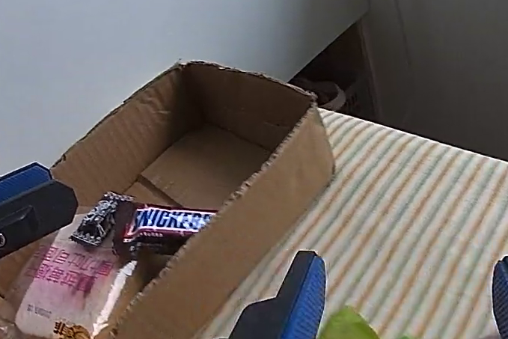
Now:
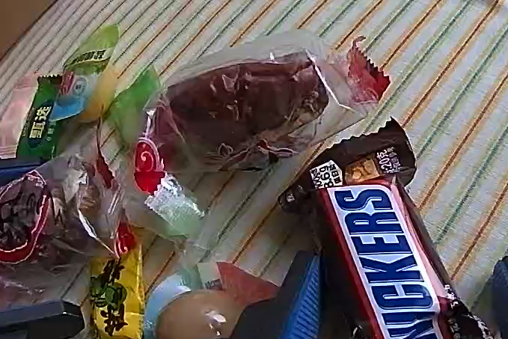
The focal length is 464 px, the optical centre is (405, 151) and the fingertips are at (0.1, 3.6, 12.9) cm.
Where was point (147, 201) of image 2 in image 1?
out of view
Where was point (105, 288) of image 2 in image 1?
out of view
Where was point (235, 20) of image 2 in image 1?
[462, 291]
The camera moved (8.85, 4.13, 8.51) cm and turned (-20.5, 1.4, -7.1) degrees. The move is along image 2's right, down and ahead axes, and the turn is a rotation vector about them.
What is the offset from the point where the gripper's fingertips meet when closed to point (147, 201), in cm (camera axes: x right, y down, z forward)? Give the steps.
Same point in image 1: out of view, so can't triangulate
Estimated depth: about 11.6 cm
Right of the camera: about -7.3 cm
Down from the camera: about 1.4 cm
From the fingertips = (right, down, depth) - fingertips = (-7.3, 1.4, 11.6) - (0.1, 3.6, 12.9) = (-7.4, -2.2, -1.3) cm
Is that point where the fingertips would close? no
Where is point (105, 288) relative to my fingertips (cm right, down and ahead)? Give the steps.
Same point in image 1: out of view, so can't triangulate
Estimated depth: about 11.6 cm
Right of the camera: about -9.2 cm
Down from the camera: about 4.2 cm
From the fingertips = (right, down, depth) - fingertips = (-9.2, 4.2, 11.6) - (0.1, 3.6, 12.9) = (-9.3, 0.6, -1.3) cm
Is that point where the fingertips would close? no
